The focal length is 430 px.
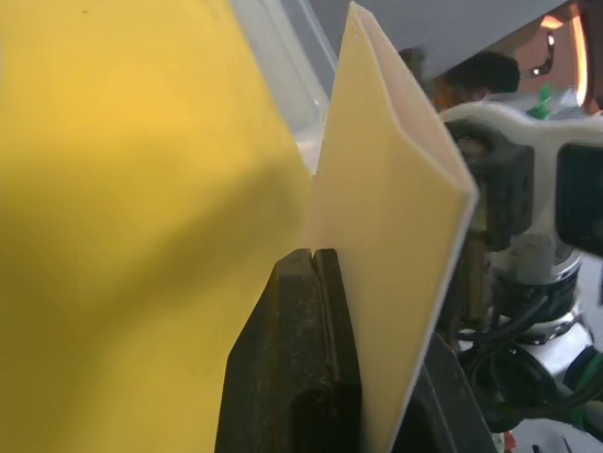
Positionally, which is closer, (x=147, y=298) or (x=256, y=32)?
(x=147, y=298)

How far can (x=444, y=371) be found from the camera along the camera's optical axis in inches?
2.49

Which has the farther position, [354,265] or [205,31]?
[205,31]

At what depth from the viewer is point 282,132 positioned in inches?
14.58

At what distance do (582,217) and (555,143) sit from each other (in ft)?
0.10

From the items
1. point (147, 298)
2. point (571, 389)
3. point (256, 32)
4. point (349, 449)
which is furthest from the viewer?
point (256, 32)

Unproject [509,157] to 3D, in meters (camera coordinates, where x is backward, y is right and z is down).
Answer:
(-0.163, 0.077, -0.026)

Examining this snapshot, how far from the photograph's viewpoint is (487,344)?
1.049 feet

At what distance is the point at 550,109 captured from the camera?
0.676ft

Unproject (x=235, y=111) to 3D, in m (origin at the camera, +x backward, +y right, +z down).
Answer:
(-0.309, -0.048, -0.083)

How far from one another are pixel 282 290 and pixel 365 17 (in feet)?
0.17

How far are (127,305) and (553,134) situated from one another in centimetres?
17.4

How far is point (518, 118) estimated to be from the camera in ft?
0.58

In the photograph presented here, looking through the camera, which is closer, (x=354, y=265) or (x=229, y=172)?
(x=354, y=265)

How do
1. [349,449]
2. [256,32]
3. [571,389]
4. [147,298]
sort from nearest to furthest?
[349,449]
[147,298]
[571,389]
[256,32]

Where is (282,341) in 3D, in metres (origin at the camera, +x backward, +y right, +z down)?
(-0.062, -0.003, 0.016)

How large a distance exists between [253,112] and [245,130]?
0.03m

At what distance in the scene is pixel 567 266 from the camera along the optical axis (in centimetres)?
27.7

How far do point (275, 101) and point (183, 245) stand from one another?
225mm

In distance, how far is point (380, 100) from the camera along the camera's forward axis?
0.06 meters

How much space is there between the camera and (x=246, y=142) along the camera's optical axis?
302 millimetres

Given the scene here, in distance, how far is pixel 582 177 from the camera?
0.518ft

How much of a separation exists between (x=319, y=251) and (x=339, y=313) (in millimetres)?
17
